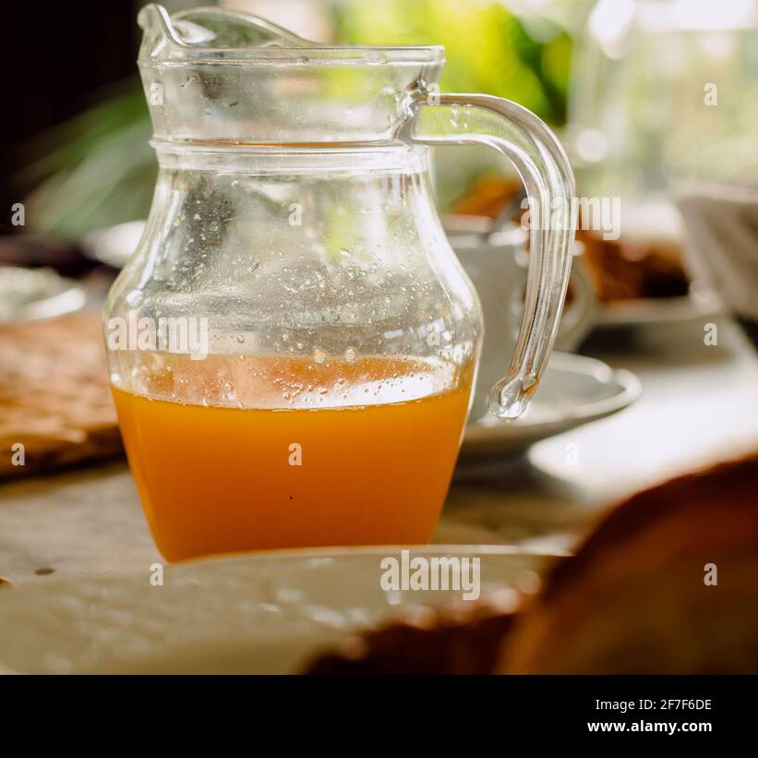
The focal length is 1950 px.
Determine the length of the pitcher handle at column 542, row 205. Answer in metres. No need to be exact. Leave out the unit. 0.09
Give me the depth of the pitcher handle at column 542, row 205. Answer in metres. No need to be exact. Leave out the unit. 0.58
